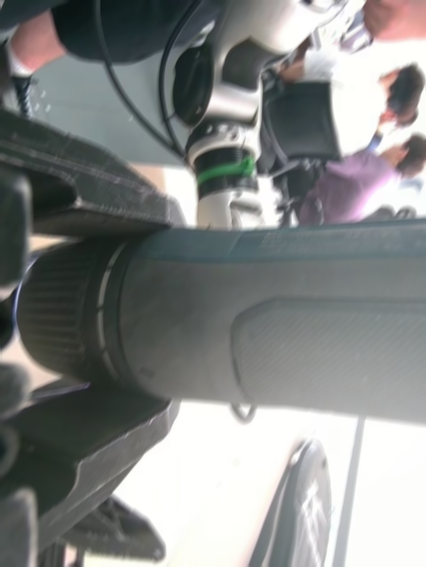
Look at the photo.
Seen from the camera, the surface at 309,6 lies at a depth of 10 inches.
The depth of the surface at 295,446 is 28 inches.
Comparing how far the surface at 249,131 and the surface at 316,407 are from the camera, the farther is the surface at 249,131.
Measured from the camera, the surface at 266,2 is 10 inches away.
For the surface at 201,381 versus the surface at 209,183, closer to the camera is the surface at 201,381.
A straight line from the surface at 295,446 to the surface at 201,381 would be 29 inches long.
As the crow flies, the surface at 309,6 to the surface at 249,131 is 4 inches.
